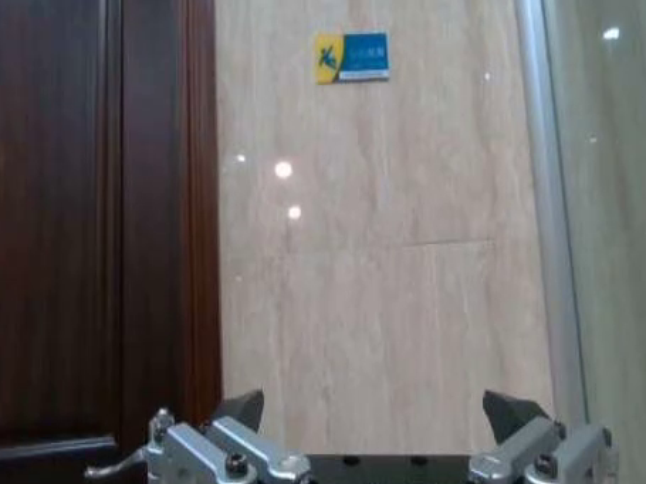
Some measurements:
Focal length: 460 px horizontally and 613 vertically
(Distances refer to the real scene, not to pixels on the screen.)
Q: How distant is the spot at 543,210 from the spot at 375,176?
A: about 0.262 m
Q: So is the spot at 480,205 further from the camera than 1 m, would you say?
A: no
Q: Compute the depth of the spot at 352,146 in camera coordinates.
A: about 0.722 m
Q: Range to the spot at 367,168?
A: about 0.717 m
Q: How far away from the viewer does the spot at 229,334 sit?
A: about 0.683 m
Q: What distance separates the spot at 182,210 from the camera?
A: about 0.699 m
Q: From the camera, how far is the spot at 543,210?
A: about 0.688 m
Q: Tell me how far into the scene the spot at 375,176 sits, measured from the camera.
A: about 0.715 m
